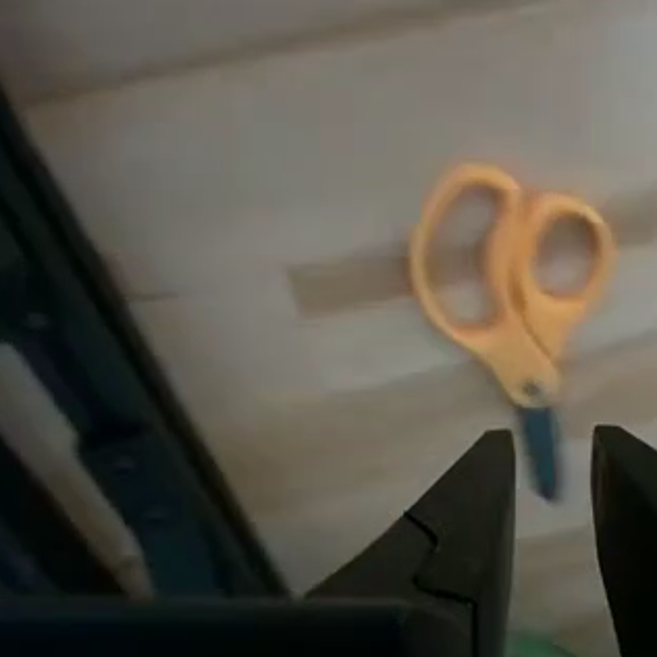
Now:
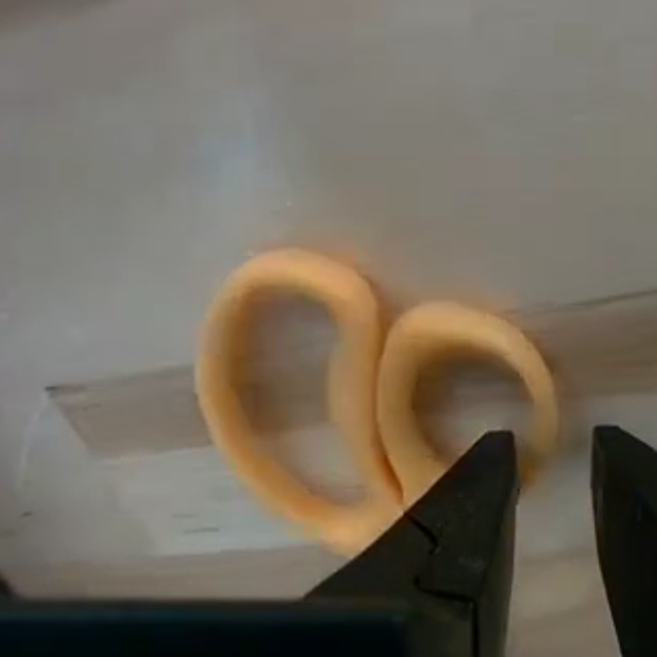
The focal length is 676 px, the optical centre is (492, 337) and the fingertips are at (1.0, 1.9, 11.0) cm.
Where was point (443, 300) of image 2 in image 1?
[559, 197]
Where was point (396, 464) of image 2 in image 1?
[526, 294]
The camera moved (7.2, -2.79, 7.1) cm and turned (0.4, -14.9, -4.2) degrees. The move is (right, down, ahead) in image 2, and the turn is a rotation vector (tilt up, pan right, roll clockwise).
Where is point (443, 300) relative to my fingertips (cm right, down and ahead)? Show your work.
In image 1: (559, 197)
Lens distortion: small
With the camera's turn undone = (559, 197) rotated by (-0.4, 14.9, 4.2) degrees = (756, 205)
Parallax in x = 756 - 443 = 313 px
Pixels from centre = 756 - 492 = 264 px
Depth = (focal length * move right - pixels from centre * move ahead) / parallax = (676 * 7.2 - 264 * 7.1) / 313 = (4867.2 - 1874.4) / 313 = 2992.8 / 313 = 9.6 cm
Right of the camera = (x - centre x) * depth / focal length = (443 - 492) * 9.6 / 676 = -0.7 cm
Down from the camera = (y - centre y) * depth / focal length = (300 - 337) * 9.6 / 676 = -0.5 cm
From the fingertips = (right, down, depth) - fingertips = (-0.7, -0.5, 9.6) - (1.0, 1.9, 11.0) = (-1.7, -2.4, -1.4) cm
Between the fingers? no
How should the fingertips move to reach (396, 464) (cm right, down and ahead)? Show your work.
In image 1: (526, 294)
Lens distortion: small
With the camera's turn undone = (526, 294) rotated by (-0.4, 14.9, 4.2) degrees = (712, 306)
Parallax in x = 712 - 396 = 316 px
Pixels from centre = 712 - 492 = 220 px
Depth = (focal length * move right - pixels from centre * move ahead) / parallax = (676 * 7.2 - 220 * 7.1) / 316 = (4867.2 - 1562) / 316 = 3305.2 / 316 = 10.5 cm
Right of the camera = (x - centre x) * depth / focal length = (396 - 492) * 10.5 / 676 = -1.5 cm
Down from the camera = (y - centre y) * depth / focal length = (464 - 337) * 10.5 / 676 = 2.0 cm
From the fingertips = (right, down, depth) - fingertips = (-1.5, 2.0, 10.5) - (1.0, 1.9, 11.0) = (-2.5, 0.1, -0.5) cm
Between the fingers? maybe
